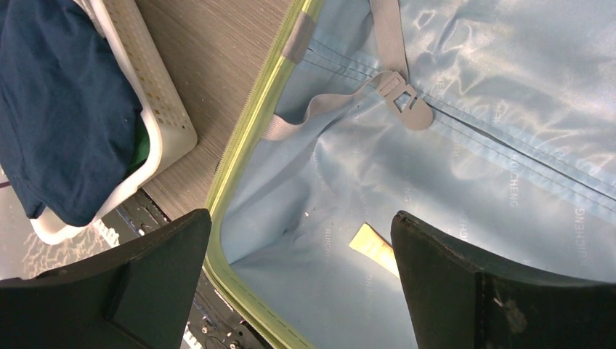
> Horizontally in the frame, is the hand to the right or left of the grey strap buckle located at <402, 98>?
left
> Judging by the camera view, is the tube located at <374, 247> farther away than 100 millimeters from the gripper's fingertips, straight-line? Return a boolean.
True
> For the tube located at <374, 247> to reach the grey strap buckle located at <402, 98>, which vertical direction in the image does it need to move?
up
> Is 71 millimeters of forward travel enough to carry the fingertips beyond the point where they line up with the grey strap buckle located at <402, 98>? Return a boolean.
False
